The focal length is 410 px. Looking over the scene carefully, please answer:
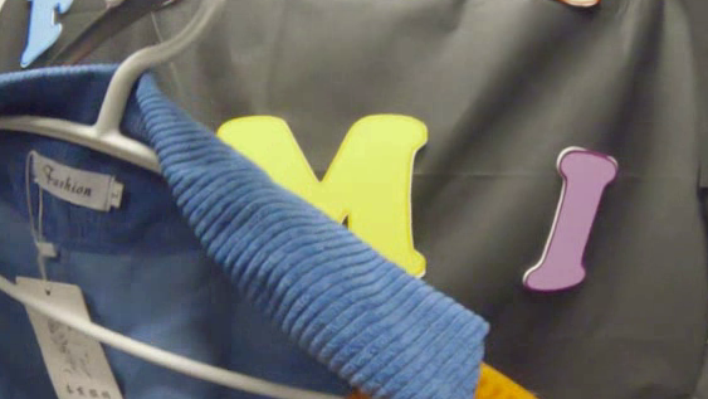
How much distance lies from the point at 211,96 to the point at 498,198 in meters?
0.528

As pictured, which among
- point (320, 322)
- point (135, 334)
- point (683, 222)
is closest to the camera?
point (320, 322)

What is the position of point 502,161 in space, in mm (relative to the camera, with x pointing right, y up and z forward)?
(238, 70, 615)

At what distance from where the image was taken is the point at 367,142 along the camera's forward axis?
62.6cm

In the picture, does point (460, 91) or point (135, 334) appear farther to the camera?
point (460, 91)

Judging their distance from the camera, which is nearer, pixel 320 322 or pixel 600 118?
pixel 320 322

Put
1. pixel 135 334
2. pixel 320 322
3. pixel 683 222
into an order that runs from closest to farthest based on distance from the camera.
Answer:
pixel 320 322 → pixel 135 334 → pixel 683 222

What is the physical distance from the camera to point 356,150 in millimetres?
628

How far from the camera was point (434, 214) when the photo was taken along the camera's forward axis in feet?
2.039

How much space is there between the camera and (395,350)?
0.106 m

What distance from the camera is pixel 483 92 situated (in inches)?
24.01

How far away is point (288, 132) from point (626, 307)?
69.3 cm

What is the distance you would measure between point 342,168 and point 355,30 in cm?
27.0

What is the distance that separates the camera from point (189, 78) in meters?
0.651

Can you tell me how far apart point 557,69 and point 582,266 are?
401 mm

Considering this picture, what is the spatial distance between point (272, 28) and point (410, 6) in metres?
0.248

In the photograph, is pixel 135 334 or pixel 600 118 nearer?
pixel 135 334

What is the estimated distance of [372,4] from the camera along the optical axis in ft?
2.083

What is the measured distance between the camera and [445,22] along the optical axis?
62.6 centimetres

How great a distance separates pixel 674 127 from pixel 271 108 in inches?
29.68

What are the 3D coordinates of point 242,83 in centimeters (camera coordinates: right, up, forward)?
(-20.1, 22.4, 65.7)

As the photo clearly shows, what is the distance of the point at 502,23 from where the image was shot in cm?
61.0

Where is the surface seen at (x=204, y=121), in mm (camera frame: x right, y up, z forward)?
(-266, 151, 658)
